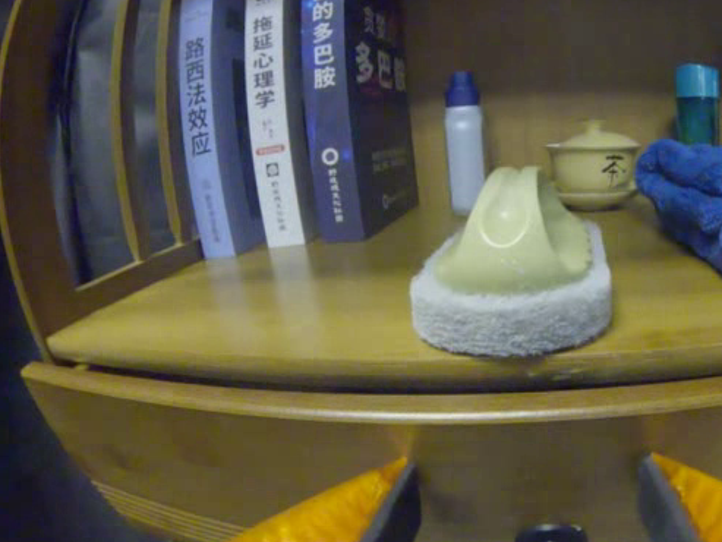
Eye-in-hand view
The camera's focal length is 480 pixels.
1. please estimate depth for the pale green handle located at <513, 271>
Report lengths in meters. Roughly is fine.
0.15 meters.
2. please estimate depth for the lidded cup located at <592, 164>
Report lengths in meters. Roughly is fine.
0.33 meters.
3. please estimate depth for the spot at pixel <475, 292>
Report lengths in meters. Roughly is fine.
0.16 meters.
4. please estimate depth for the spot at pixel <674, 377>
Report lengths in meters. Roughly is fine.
0.13 meters.
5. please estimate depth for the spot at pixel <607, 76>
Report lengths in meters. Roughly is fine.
0.40 meters.
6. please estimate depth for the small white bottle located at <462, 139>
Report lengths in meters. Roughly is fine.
0.38 meters.
